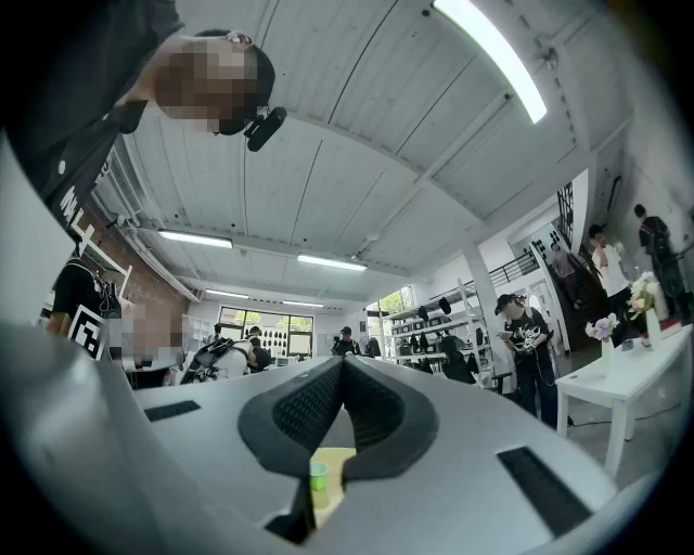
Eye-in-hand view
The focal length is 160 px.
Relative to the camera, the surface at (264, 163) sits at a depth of 150.6 centimeters.
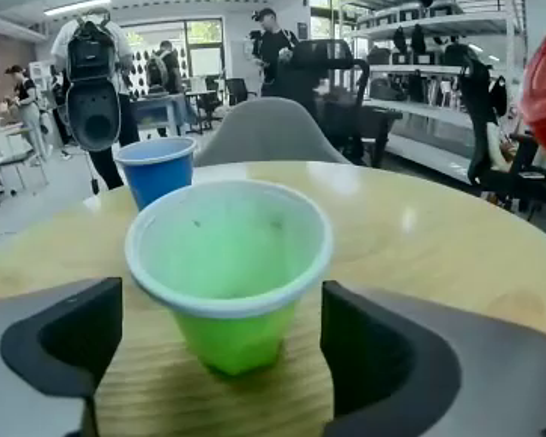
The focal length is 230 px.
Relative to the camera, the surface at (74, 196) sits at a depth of 177.2 centimeters.
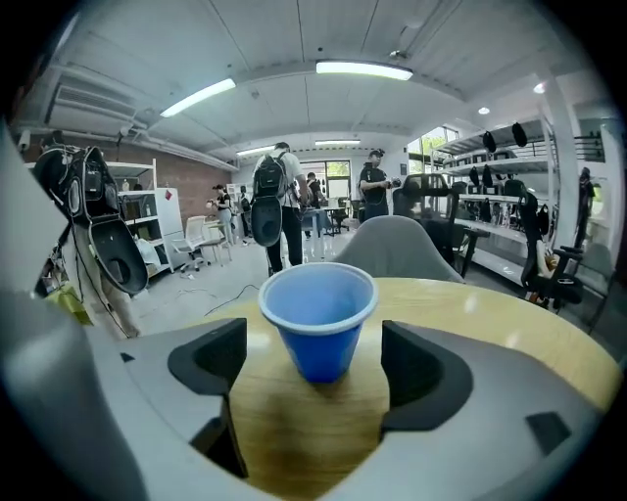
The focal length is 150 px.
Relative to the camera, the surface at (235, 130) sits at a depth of 286.7 centimeters.
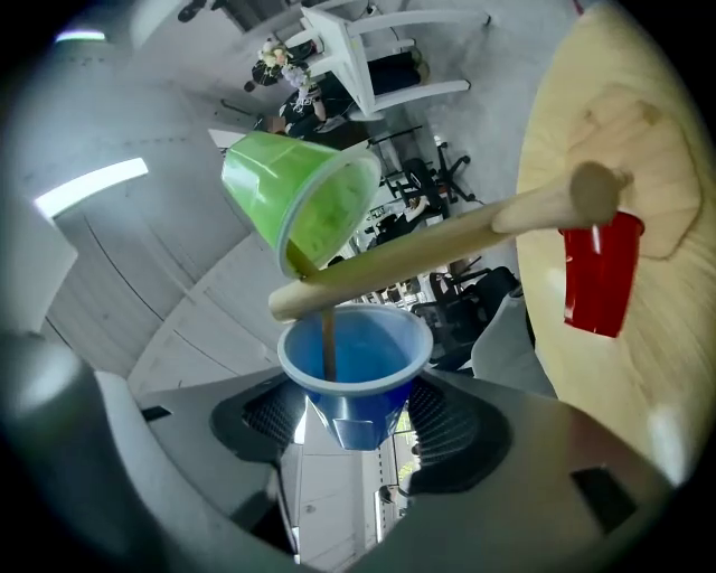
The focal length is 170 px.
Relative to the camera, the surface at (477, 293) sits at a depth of 115.6 centimeters.
